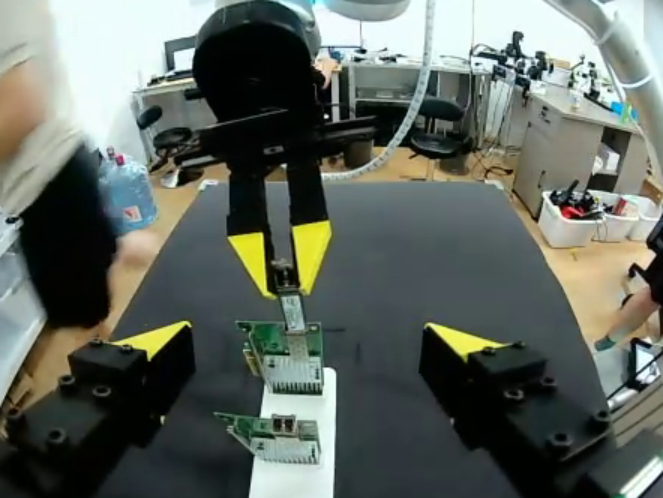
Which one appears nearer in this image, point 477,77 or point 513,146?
point 477,77

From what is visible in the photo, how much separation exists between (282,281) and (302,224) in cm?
3.5

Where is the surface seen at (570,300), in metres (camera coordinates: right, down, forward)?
(1.226, 0.303, 1.262)

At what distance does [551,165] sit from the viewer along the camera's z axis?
1.50 metres

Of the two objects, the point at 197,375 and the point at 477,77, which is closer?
the point at 197,375

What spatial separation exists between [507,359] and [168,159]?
9.882 ft

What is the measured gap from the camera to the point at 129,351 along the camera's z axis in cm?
7.1

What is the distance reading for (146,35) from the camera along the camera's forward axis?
2.01 m

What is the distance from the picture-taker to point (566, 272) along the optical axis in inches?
55.37

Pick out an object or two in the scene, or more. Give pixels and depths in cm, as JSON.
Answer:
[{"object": "optical module", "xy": [291, 297], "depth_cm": 18.6}]

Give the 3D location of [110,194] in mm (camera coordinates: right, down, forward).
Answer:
(-1374, -307, 1595)

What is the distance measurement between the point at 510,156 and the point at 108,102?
3455mm

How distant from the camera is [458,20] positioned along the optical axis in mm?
2111

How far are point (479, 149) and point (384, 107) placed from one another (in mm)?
939

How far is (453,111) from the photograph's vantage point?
5.813ft

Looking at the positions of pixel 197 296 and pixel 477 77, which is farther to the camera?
pixel 477 77

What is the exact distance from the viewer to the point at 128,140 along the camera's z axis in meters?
2.16

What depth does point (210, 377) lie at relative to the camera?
340 millimetres
